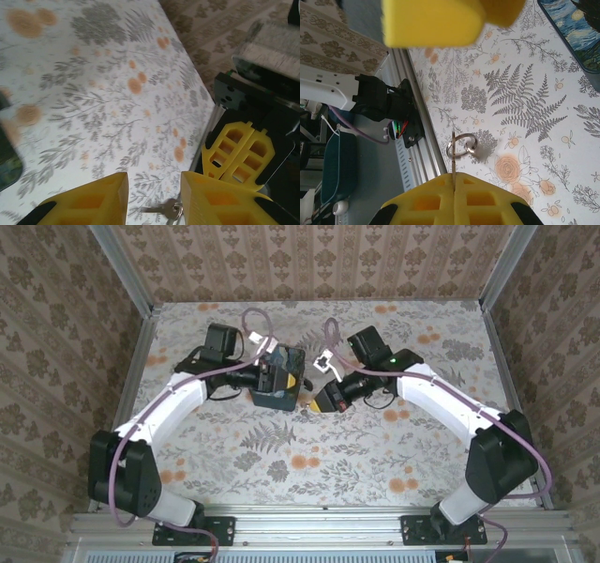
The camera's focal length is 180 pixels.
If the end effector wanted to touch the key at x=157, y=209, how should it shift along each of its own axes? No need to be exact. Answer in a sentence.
The displacement from the fingertips to the key at x=157, y=209 in the end-effector frame is 0.01 meters right, 0.26 meters down and 0.17 meters forward.

